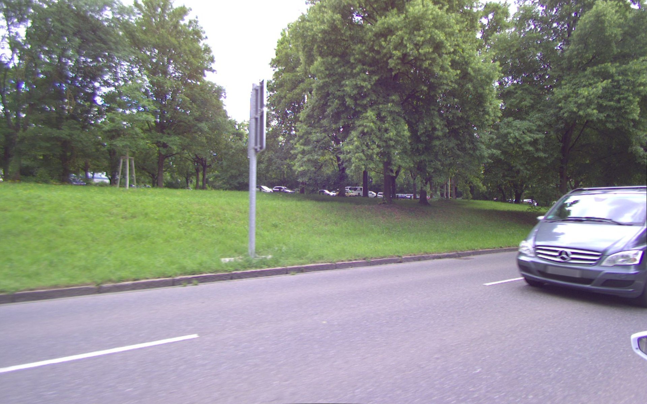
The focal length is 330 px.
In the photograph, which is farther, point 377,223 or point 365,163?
point 377,223

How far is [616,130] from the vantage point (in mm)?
18465

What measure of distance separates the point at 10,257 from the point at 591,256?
11324mm

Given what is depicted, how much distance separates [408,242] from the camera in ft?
36.1

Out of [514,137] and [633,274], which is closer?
[633,274]

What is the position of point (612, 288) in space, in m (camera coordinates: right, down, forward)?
(5.24, 1.48, 6.06)

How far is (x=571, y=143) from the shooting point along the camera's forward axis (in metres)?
24.3

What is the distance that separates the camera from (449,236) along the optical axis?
43.7 feet

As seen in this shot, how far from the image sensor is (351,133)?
14241 millimetres

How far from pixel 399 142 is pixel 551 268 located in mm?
10057

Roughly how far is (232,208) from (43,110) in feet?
102

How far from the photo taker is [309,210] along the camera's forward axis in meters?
14.4

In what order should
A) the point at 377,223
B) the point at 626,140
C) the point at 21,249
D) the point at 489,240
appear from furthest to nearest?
1. the point at 626,140
2. the point at 377,223
3. the point at 489,240
4. the point at 21,249

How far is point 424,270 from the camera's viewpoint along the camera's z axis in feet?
26.3

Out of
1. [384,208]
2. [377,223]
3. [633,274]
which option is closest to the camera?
[633,274]

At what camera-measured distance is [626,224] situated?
5.95 m

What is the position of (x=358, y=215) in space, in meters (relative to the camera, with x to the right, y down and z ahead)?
(1.47, 0.48, 15.03)

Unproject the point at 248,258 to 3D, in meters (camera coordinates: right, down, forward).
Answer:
(-1.87, 1.26, 7.98)

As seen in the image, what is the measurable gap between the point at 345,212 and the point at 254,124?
279 inches

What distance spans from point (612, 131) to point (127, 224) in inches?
957

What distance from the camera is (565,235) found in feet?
20.9

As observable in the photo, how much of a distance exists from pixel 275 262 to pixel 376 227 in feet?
21.1

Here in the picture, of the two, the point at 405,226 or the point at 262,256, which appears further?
the point at 405,226
